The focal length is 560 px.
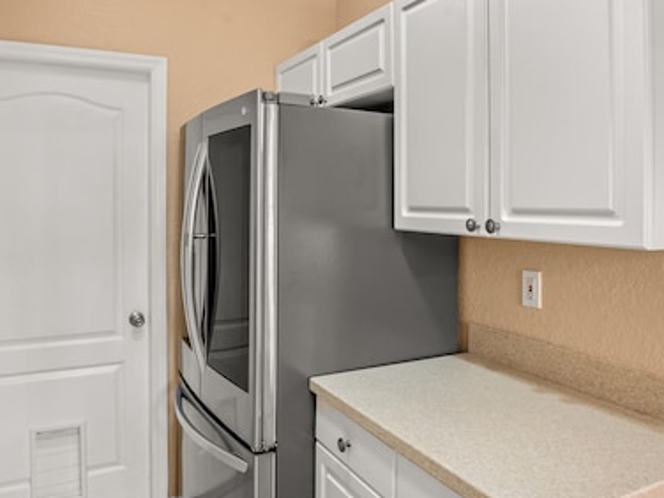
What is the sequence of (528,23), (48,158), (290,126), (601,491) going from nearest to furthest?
1. (601,491)
2. (528,23)
3. (290,126)
4. (48,158)

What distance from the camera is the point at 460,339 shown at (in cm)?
214

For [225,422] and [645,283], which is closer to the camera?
[645,283]

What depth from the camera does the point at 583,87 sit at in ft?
4.16

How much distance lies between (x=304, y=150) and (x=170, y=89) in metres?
1.13

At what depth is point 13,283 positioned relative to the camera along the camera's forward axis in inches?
92.5

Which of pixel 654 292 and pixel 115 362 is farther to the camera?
pixel 115 362

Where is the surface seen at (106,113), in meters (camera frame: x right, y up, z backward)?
(-1.01, 0.61, -2.45)

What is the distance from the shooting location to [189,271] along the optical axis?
7.06ft

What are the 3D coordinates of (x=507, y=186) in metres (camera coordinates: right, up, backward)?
(0.45, 0.17, -1.47)

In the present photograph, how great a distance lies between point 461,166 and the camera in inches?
63.4

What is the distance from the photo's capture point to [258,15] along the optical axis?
8.89ft

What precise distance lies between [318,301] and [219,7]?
5.37 feet

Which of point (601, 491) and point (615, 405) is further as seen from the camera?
point (615, 405)

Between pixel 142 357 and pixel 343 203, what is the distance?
1.35m

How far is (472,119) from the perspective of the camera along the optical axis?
156 centimetres

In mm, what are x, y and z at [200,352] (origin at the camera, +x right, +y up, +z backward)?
(-490, -377, -2098)

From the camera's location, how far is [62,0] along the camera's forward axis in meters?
2.31

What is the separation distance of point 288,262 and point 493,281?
2.43 ft

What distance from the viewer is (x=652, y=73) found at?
1156 mm

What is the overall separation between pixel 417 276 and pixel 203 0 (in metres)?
1.67

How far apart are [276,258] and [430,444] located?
0.68 m

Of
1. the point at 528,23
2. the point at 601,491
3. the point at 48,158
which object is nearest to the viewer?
the point at 601,491
